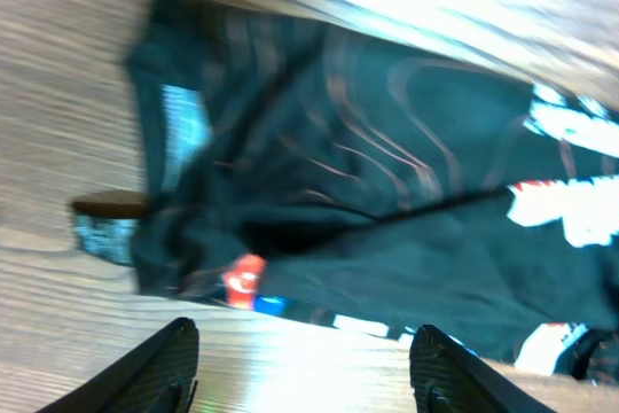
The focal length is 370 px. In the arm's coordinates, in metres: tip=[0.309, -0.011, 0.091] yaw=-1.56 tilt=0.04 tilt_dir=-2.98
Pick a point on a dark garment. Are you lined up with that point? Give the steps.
Dark garment: at (358, 165)
Where the gripper would land: (304, 194)
Offset right in the picture ~ 0.024 m
Offset up in the picture ~ 0.013 m
Picture right, in the arm's axes = (cos(yaw), sin(yaw)) = (cos(-1.56), sin(-1.56)) = (0.011, -1.000)
Picture up, in the arm's axes = (-sin(yaw), cos(yaw)) = (1.000, 0.011)
Move = offset right * picture right + offset up * picture up = 0.024 * (0.011, -1.000) + 0.013 * (1.000, 0.011) = (0.013, -0.024) m
Goal = tip + move = (0.309, -0.011) + (0.013, -0.024) = (0.322, -0.035) m
Distance to move = sqrt(0.013**2 + (-0.024)**2) = 0.027 m
Lined up (within 0.02 m)? 0.027 >= 0.02, so no
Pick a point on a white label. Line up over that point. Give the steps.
White label: at (345, 322)
Where the gripper would land: (304, 194)
Offset right in the picture ~ 0.025 m
Offset up in the picture ~ -0.090 m
Picture right, in the arm's axes = (cos(yaw), sin(yaw)) = (cos(-1.56), sin(-1.56)) = (0.011, -1.000)
Picture up, in the arm's axes = (-sin(yaw), cos(yaw)) = (1.000, 0.011)
Move = offset right * picture right + offset up * picture up = 0.025 * (0.011, -1.000) + (-0.090) * (1.000, 0.011) = (-0.090, -0.026) m
Goal = tip + move = (0.309, -0.011) + (-0.090, -0.026) = (0.219, -0.037) m
Distance to move = sqrt((-0.090)**2 + (-0.026)**2) = 0.094 m
Already lined up (within 0.02 m)? 0.094 >= 0.02, so no
